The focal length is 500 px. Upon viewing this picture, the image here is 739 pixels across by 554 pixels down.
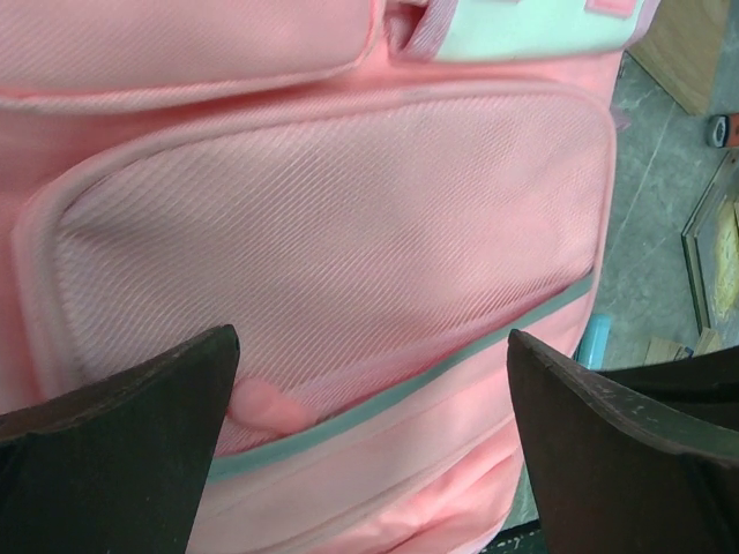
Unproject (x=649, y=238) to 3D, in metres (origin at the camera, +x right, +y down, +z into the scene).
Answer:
(0.266, -0.037, 0.460)

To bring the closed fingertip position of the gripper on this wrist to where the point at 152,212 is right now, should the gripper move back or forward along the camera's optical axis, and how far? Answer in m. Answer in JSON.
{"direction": "back", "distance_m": 0.025}

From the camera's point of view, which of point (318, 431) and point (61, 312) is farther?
point (318, 431)

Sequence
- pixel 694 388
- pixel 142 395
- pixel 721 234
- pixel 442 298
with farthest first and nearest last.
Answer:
pixel 721 234 > pixel 694 388 > pixel 442 298 > pixel 142 395

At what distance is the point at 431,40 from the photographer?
15.2cm

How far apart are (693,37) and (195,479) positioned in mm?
517

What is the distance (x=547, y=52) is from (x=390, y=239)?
92mm

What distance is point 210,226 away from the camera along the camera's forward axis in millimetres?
132

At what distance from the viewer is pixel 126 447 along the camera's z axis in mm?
89

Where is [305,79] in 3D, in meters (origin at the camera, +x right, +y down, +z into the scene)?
(-0.017, -0.054, 0.136)

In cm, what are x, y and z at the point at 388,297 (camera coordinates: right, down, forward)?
(0.6, 0.7, 16.5)

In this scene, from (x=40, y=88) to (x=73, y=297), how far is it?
0.156ft

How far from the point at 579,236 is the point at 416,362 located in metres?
0.095

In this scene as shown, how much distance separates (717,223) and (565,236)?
44.3 cm

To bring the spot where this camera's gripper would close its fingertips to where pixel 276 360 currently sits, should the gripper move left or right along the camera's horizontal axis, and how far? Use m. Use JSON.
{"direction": "left", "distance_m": 0.028}

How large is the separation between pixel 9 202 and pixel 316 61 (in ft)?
0.268

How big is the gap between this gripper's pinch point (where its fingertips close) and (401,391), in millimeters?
37

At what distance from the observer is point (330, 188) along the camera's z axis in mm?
145

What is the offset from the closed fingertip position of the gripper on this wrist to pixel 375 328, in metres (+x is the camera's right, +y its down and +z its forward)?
(0.002, -0.001, 0.017)

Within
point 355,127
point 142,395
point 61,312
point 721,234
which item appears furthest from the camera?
point 721,234

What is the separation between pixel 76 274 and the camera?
122 mm

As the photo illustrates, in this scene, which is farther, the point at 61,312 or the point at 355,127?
the point at 355,127

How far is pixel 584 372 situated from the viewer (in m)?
0.103

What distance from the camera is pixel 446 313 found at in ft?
0.592

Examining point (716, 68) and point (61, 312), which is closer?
point (61, 312)

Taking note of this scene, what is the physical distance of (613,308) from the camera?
0.434 meters

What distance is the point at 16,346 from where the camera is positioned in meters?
0.123
